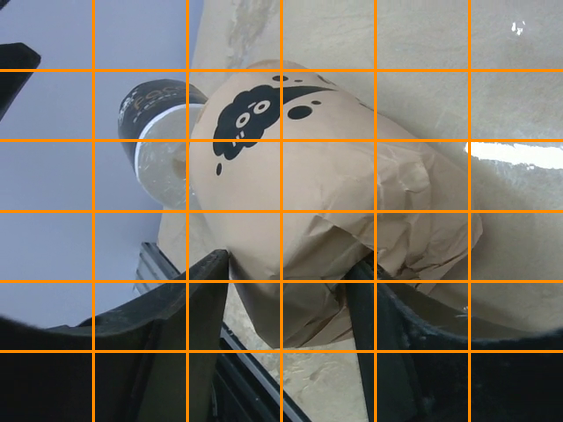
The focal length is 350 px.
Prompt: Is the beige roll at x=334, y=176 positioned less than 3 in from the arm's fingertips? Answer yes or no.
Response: yes

